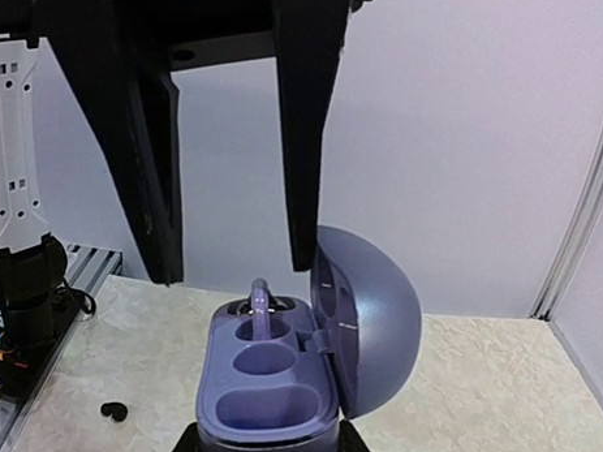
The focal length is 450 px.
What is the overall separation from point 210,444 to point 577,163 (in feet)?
2.357

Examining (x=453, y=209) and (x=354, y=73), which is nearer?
(x=354, y=73)

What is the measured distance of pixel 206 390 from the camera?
8.0 cm

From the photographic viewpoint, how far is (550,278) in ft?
2.290

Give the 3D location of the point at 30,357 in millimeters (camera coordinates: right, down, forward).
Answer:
(-294, 148, 410)

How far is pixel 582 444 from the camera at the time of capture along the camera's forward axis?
1.422 ft

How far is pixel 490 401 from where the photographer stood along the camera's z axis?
0.494m

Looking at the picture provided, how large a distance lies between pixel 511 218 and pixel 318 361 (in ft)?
2.129

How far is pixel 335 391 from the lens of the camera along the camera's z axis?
0.080 metres

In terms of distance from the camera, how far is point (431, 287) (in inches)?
27.51

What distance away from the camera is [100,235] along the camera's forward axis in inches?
25.53

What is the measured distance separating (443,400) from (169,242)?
47.6cm

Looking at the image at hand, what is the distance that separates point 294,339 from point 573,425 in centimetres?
55.9

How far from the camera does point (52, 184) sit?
60.7cm

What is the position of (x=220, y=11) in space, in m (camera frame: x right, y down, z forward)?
(-0.024, -0.065, 0.122)

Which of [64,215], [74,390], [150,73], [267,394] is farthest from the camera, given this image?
[64,215]

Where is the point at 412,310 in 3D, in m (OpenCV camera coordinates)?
(0.020, 0.015, 0.077)

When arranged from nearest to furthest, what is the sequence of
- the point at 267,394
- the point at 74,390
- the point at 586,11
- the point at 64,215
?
the point at 267,394 < the point at 74,390 < the point at 586,11 < the point at 64,215

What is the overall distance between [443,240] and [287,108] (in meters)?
0.611

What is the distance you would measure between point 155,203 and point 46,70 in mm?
577

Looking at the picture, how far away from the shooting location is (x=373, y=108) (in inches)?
22.33

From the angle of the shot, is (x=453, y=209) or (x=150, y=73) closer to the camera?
(x=150, y=73)
